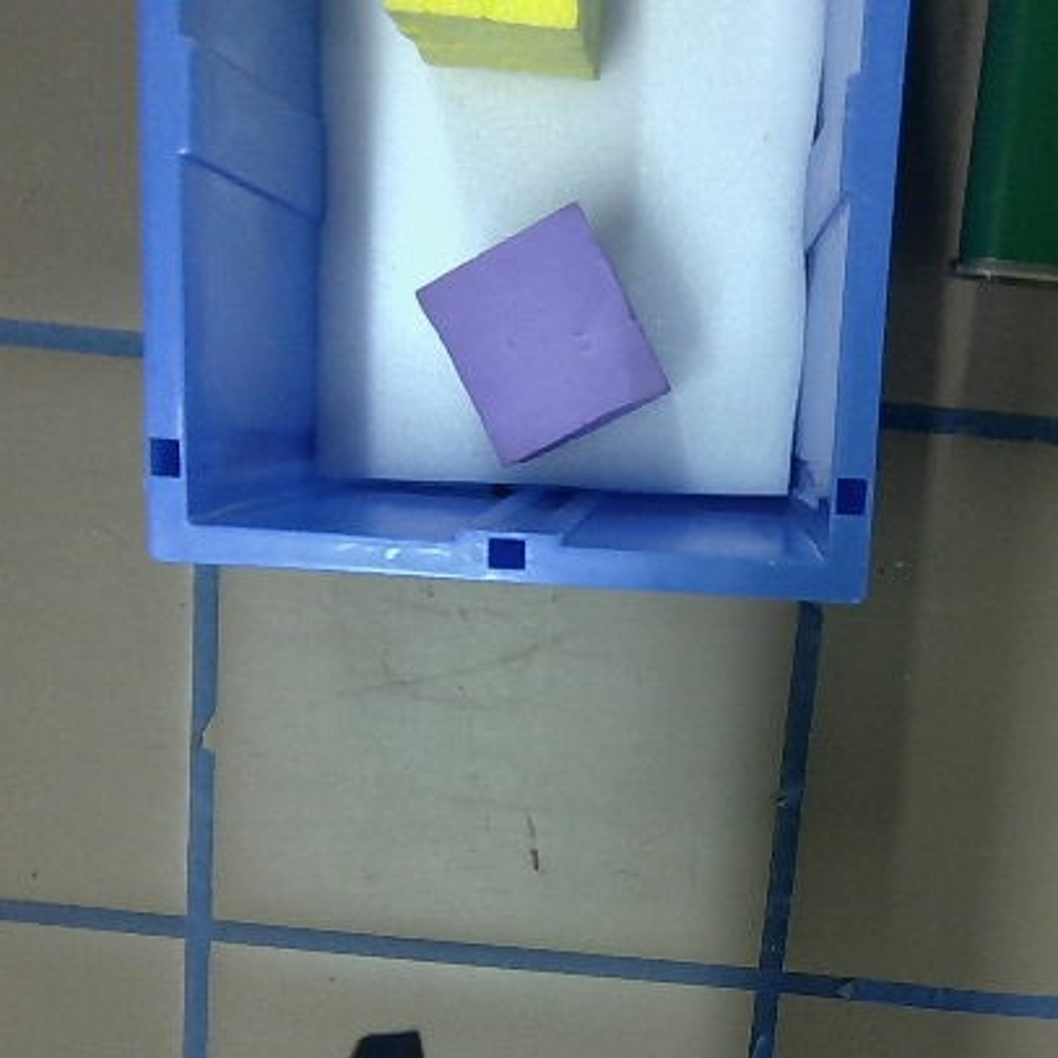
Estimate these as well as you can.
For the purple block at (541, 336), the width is 6 cm.
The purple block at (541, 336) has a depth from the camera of 37 cm.
